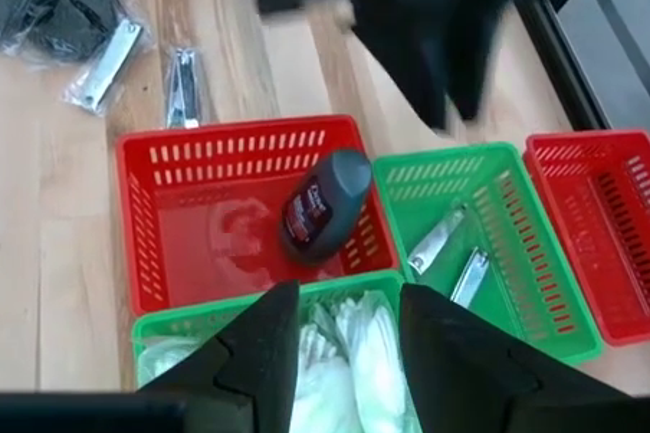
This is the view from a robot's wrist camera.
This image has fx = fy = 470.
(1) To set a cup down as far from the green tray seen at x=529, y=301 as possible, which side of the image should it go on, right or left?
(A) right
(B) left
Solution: B
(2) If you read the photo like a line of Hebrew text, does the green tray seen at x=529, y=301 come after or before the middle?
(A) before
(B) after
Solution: A
